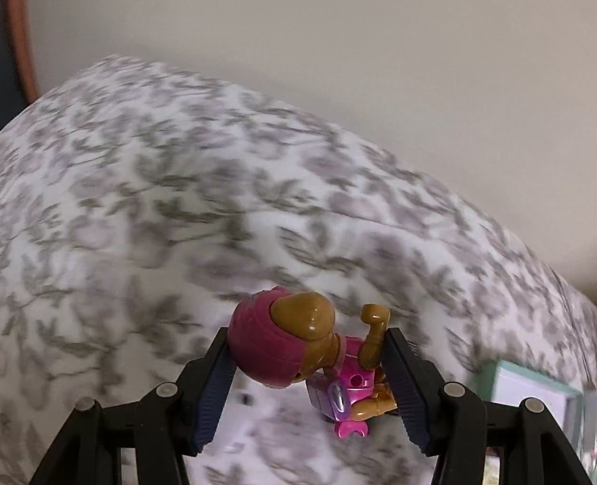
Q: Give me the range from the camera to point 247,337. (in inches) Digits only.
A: 3.5
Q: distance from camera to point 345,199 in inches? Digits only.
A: 13.4
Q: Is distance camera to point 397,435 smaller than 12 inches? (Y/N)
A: Y
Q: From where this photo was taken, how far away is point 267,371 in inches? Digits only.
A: 3.5
